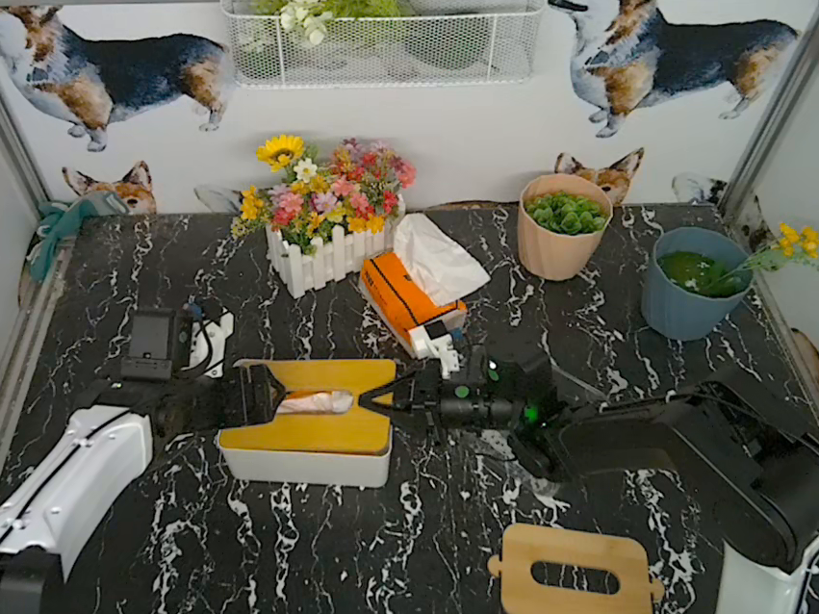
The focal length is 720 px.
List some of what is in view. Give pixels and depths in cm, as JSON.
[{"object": "peach pot with succulent", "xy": [563, 218], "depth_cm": 104.8}, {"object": "white fence flower planter", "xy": [333, 211], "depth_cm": 103.2}, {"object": "teal cloth in corner", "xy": [55, 216], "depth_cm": 120.8}, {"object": "wooden tissue box lid", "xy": [627, 609], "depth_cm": 84.0}, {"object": "blue pot with yellow flowers", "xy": [696, 279], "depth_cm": 105.5}, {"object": "orange tissue pack by flowers", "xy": [396, 292], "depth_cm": 104.3}]
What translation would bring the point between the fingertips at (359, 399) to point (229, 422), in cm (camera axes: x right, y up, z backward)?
-14.2, -1.2, 7.2
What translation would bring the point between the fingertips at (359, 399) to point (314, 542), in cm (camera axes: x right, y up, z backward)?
-5.6, -17.8, -2.0
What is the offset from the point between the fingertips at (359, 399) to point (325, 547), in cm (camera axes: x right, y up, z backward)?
-4.2, -18.4, -2.1
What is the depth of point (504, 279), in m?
1.16
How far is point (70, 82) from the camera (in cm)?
106.6
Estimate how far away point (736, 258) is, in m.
1.02
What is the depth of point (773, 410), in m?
0.55
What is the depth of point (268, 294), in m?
1.13
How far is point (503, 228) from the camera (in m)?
1.22
